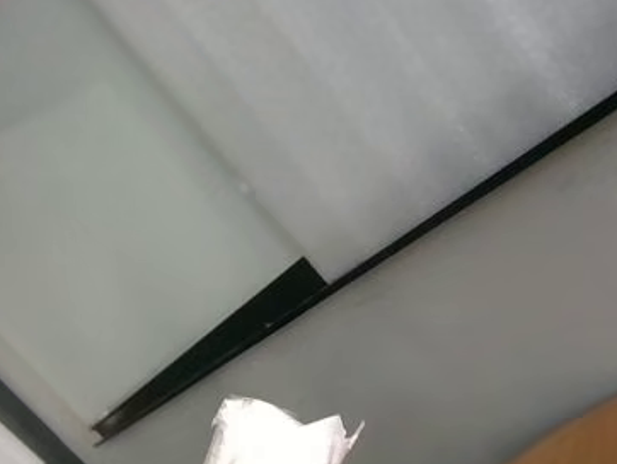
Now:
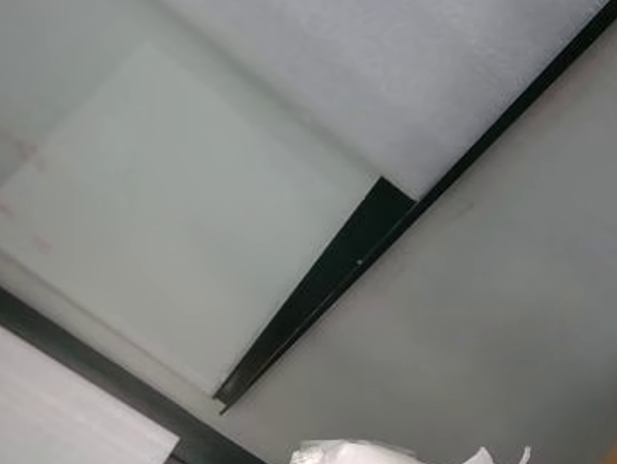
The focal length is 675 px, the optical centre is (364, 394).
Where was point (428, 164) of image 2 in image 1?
[344, 256]
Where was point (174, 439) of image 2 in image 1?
[39, 463]
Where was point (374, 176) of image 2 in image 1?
[296, 255]
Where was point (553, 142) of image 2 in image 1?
[444, 263]
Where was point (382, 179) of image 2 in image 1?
[303, 259]
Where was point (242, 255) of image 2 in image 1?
[161, 296]
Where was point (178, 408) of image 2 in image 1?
[50, 434]
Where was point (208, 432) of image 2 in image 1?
out of view
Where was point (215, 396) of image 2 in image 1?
[94, 427]
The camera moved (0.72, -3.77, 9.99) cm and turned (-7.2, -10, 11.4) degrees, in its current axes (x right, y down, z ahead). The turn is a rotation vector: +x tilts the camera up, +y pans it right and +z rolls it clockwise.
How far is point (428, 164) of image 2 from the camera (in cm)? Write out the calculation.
In image 1: (344, 256)
Lens distortion: small
With the camera's turn undone = (344, 256) rotated by (7.2, 10, -11.4) degrees = (426, 159)
Parallax in y = 159 - 164 = -5 px, too small to triangulate
Depth ~ 63.3 cm
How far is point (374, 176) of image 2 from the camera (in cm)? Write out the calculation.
In image 1: (296, 255)
Lens distortion: small
With the camera's turn undone = (296, 255) rotated by (7.2, 10, -11.4) degrees = (378, 170)
Parallax in y = 170 - 176 = -6 px, too small to triangulate
Depth ~ 72.0 cm
